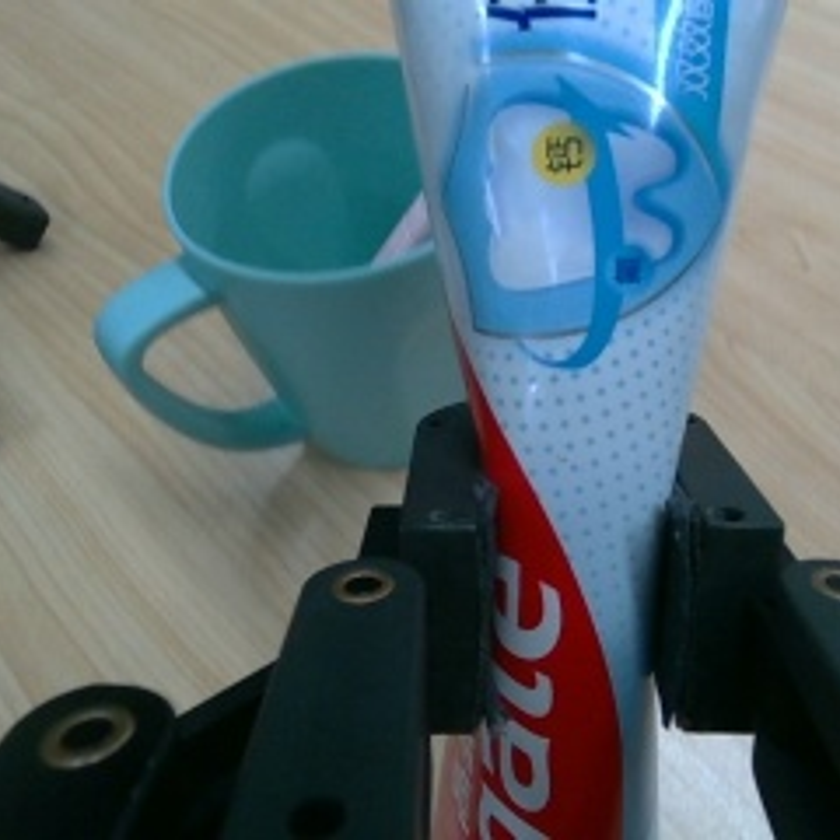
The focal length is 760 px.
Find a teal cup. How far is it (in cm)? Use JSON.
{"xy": [292, 176], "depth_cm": 22.9}
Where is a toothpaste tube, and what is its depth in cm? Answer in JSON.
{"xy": [586, 96], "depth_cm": 6.5}
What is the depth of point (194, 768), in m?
0.060
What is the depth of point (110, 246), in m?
0.319
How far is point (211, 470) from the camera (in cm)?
25.8
